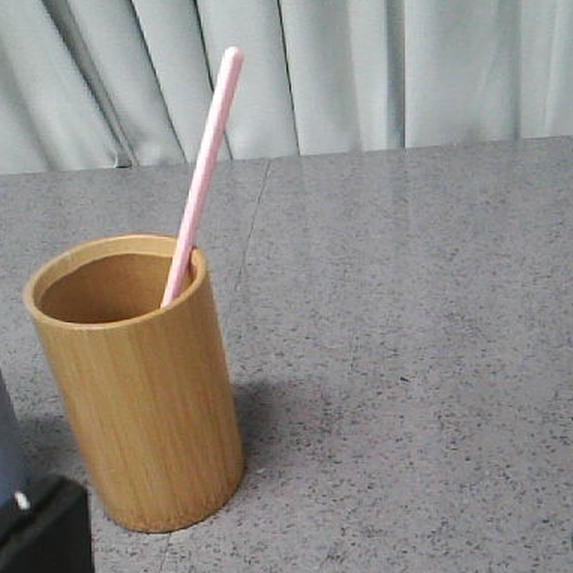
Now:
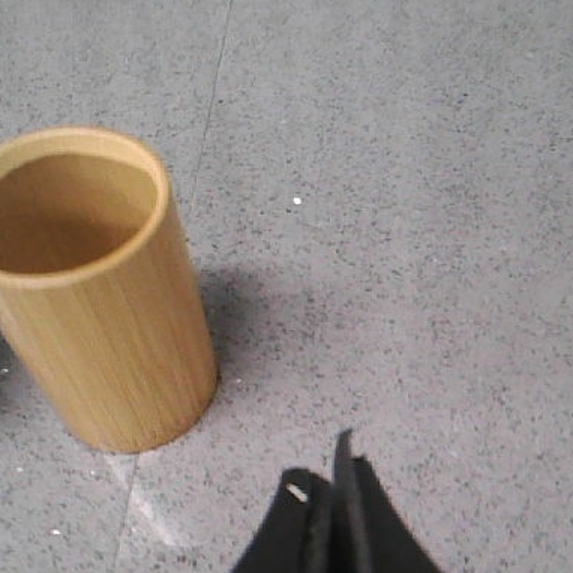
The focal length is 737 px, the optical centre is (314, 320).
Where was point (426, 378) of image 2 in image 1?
[435, 460]
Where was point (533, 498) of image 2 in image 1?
[542, 555]
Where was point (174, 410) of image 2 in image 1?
[206, 486]
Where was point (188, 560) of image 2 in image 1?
out of view
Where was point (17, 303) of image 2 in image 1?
[80, 349]
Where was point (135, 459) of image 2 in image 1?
[168, 537]
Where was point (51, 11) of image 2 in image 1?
[110, 211]
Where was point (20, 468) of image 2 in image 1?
hidden
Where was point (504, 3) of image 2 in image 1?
[486, 187]
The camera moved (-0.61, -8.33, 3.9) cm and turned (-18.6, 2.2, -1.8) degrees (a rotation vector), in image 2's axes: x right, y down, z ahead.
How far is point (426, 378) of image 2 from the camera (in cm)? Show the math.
In image 1: (435, 460)
Lens distortion: small
Corrected for the turn = (435, 460) rotated by (18.6, -2.2, 1.8) degrees = (404, 222)
Disparity in y = 222 - 378 = -156 px
Pixels from centre = 222 - 320 = -98 px
Depth = (focal length * move down - pixels from centre * move ahead) / disparity = (737 * (-8.33) - (-98) * 3.9) / (-156) = (-6139.21 - (-382.2)) / (-156) = -5757.01 / (-156) = 36.9 cm
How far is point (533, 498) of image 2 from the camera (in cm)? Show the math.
In image 1: (542, 555)
Lens distortion: small
Corrected for the turn = (542, 555) rotated by (18.6, -2.2, 1.8) degrees = (498, 313)
Disparity in y = 313 - 498 = -185 px
Pixels from centre = 313 - 320 = -7 px
Depth = (focal length * move down - pixels from centre * move ahead) / disparity = (737 * (-8.33) - (-7) * 3.9) / (-185) = (-6139.21 - (-27.3)) / (-185) = -6111.91 / (-185) = 33.0 cm
